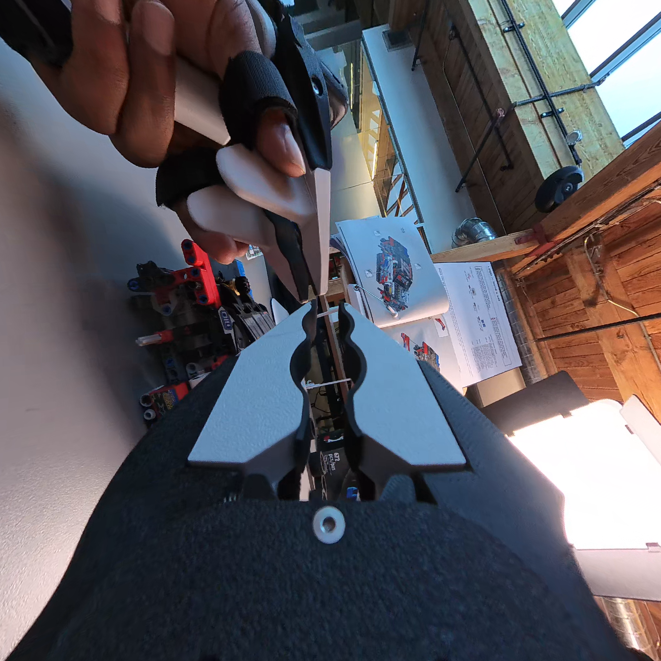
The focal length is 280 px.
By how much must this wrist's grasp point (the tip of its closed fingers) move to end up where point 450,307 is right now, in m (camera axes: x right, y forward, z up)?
(0.271, 0.474, 0.038)

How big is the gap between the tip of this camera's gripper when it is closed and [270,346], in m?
0.06

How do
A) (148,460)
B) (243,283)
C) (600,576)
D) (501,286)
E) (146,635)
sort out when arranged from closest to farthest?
(146,635), (148,460), (243,283), (600,576), (501,286)

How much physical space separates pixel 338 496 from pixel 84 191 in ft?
1.99

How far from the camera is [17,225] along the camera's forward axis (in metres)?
0.11

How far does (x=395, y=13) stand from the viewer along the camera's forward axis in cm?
460.7

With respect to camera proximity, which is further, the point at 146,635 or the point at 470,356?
the point at 470,356

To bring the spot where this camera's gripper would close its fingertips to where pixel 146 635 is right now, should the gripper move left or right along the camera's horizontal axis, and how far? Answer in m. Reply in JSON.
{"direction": "left", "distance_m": 0.025}

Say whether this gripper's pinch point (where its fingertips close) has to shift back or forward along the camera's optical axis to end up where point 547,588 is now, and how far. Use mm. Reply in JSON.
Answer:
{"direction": "back", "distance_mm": 110}

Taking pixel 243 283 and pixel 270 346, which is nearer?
pixel 270 346

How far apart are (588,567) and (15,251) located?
0.78m

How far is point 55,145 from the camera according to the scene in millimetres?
141

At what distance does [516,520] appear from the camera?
5.4 cm

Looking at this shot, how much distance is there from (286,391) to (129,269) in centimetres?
15.5

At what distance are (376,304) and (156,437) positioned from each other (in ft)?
1.60

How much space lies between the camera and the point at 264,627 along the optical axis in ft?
0.13

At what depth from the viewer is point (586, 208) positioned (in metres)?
2.18

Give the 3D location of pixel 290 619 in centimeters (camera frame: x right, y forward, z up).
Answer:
(-0.6, 4.0, -4.1)

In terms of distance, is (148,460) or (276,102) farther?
(276,102)

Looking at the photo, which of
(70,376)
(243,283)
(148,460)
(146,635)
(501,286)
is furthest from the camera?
(501,286)

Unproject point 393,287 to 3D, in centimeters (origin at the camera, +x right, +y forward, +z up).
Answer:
(12.6, 55.4, 8.6)

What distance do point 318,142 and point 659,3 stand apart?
499.6 centimetres

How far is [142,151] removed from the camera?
5.36 inches

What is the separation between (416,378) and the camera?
0.285 feet

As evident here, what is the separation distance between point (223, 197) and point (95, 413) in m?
0.12

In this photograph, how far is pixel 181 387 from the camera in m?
0.16

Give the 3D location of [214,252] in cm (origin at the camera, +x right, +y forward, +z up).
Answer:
(-6.7, 16.2, 4.5)
